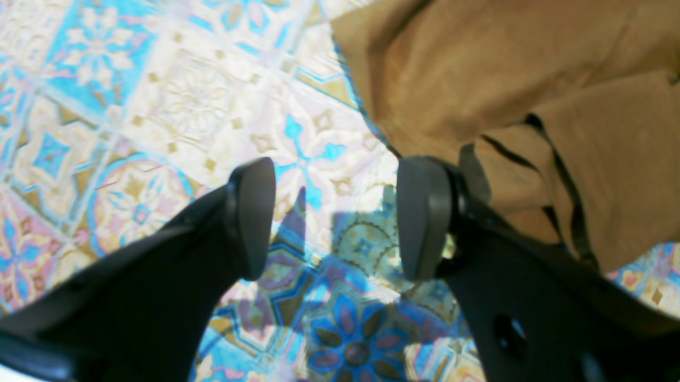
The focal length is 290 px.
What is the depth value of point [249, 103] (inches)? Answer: about 8.0 in
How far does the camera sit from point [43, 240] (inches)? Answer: about 8.7 in
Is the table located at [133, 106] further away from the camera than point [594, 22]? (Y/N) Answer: Y
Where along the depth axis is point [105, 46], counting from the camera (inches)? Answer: about 8.5 in
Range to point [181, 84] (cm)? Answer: about 20.9 cm
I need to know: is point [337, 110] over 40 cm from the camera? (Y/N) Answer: N
